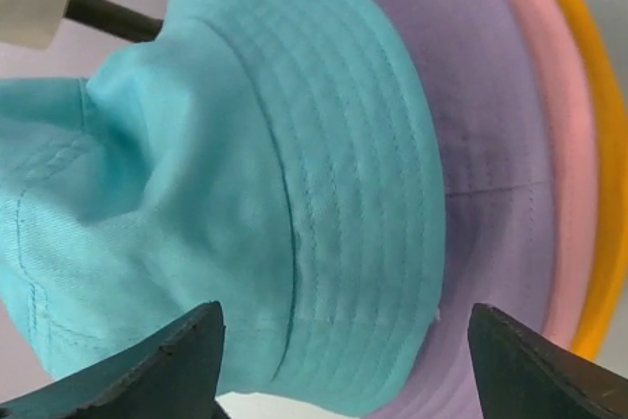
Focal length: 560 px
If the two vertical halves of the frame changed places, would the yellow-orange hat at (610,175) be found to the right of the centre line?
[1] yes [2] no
[2] no

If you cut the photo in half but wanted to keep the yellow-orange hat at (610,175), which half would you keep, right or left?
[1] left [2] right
[2] right

